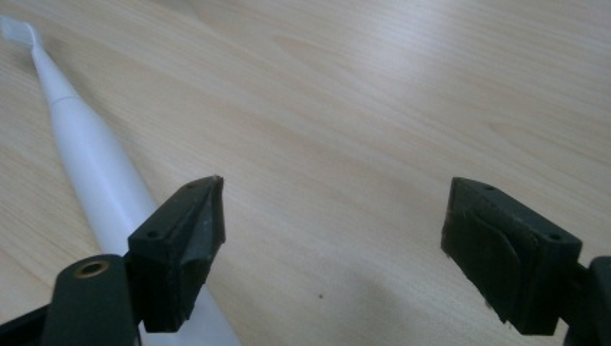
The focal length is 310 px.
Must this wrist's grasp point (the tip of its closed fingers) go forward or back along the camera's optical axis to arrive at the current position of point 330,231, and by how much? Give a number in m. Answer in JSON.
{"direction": "forward", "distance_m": 0.035}

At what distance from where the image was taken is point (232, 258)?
0.138 meters

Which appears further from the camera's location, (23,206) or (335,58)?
(335,58)

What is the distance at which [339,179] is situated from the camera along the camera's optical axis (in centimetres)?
16.2

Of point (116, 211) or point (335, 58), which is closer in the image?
point (116, 211)

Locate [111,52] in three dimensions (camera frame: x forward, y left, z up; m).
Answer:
(0.198, 0.123, 0.077)

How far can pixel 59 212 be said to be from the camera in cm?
14.3

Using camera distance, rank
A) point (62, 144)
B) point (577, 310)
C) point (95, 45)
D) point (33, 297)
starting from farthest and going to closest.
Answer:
point (95, 45), point (62, 144), point (33, 297), point (577, 310)

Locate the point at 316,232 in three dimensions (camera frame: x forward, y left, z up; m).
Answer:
(0.146, -0.005, -0.028)

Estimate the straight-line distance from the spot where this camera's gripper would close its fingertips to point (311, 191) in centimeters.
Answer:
4.5

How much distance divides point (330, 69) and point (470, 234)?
0.148 metres

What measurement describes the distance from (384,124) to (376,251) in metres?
0.076

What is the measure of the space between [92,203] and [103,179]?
1.1 centimetres

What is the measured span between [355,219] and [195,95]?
0.117 metres

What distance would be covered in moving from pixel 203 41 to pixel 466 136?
17.7cm

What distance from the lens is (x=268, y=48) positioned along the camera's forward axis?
8.26 inches

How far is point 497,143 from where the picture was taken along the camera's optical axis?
0.593 feet

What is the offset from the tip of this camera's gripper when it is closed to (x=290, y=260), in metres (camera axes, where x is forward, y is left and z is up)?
(0.027, 0.015, -0.032)

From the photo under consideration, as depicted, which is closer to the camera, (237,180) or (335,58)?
(237,180)

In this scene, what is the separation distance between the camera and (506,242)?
0.235 feet

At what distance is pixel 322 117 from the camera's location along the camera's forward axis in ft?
0.598

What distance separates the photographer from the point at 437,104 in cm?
19.4

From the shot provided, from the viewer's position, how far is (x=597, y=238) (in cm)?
15.4

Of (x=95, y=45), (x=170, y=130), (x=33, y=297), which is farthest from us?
(x=95, y=45)

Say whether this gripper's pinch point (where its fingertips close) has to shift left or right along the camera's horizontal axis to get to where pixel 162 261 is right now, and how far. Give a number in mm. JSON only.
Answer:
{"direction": "left", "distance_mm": 38}

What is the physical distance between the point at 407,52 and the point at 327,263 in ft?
0.520

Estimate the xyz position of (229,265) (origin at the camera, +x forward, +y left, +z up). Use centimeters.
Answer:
(13.6, 3.3, -4.0)
